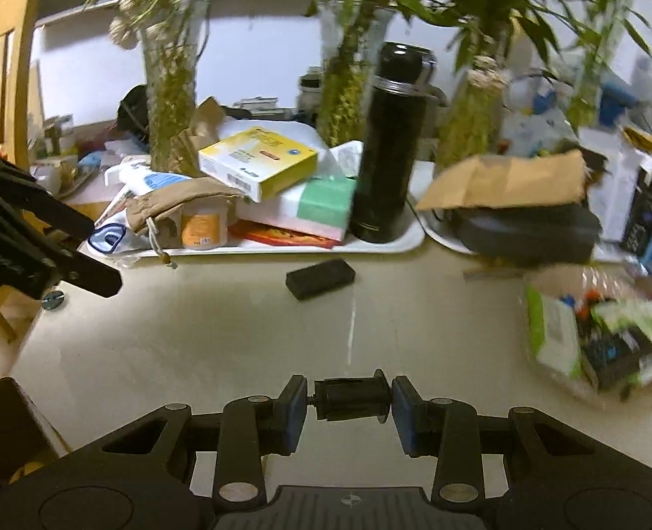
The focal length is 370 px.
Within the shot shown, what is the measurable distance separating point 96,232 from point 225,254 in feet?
0.517

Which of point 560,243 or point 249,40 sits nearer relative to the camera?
point 560,243

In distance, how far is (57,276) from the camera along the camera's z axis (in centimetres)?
14.8

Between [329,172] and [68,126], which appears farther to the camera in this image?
[68,126]

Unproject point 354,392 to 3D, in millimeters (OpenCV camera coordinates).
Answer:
(10, 46, 129)

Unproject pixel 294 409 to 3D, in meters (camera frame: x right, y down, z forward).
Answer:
(-0.009, 0.039, 0.097)

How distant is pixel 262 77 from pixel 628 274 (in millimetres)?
967

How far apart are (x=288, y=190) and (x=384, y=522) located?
0.405 metres

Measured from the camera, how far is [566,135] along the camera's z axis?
540 millimetres

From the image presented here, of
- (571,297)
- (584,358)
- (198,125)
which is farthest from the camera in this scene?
(198,125)

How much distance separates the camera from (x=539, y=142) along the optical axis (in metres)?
0.543

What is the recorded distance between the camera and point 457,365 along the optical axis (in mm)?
317

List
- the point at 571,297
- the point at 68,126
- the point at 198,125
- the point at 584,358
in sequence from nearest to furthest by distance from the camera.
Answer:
the point at 584,358, the point at 571,297, the point at 198,125, the point at 68,126

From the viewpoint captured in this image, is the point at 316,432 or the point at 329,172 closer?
the point at 316,432

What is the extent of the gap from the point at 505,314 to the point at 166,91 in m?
0.535

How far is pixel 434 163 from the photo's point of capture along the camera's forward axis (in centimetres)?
68.9

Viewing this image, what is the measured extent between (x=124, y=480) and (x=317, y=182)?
1.395ft

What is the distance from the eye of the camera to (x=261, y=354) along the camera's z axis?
31.5 cm

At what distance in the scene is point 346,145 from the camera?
0.475 metres

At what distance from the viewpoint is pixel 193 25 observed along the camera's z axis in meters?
0.426

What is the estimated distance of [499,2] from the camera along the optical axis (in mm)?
410

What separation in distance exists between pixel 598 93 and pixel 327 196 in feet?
1.887

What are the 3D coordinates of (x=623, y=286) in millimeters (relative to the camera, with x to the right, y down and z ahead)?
(396, 20, 385)
